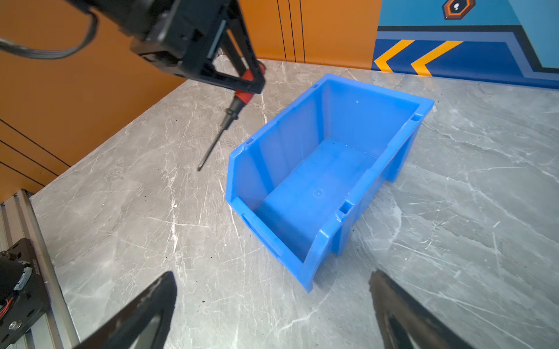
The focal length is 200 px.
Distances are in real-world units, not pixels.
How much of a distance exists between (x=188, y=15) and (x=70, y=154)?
704mm

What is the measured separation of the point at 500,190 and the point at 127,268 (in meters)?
0.555

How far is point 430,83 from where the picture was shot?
1.362ft

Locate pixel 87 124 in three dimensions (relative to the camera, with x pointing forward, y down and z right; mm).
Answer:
(575, -123, -548)

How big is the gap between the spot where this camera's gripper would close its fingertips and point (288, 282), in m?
0.182

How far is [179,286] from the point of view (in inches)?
11.04

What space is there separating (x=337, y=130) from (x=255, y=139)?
0.175 m

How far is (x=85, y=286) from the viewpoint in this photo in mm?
314

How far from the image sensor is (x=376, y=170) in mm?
190

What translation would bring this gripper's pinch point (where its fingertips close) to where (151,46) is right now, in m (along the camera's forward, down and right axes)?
(0.029, -0.123, -0.076)

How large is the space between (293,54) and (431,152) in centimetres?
49.9

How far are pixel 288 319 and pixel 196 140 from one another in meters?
0.401

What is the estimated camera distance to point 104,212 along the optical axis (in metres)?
0.403

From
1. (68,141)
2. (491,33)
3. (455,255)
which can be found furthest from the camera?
(68,141)

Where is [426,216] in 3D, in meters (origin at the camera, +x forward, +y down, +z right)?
(0.262, 0.060, 0.204)

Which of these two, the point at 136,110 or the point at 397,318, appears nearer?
the point at 397,318

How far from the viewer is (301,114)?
0.987 ft

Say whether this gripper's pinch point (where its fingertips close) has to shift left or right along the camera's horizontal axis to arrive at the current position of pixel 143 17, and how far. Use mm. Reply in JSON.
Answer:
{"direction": "left", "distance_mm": 78}

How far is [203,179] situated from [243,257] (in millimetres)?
180

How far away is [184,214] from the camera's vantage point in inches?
13.95

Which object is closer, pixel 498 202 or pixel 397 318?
pixel 397 318

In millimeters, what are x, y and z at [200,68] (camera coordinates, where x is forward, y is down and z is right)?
(139, -66, -52)

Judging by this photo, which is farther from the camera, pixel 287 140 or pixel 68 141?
pixel 68 141

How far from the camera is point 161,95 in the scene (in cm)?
72.4

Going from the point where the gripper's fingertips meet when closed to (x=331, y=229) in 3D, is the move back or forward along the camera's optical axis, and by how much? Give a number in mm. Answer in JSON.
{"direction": "forward", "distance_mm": 72}

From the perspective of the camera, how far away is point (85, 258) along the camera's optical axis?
1.133ft

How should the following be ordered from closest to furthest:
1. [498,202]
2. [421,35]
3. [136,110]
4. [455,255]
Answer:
[455,255] < [498,202] < [421,35] < [136,110]
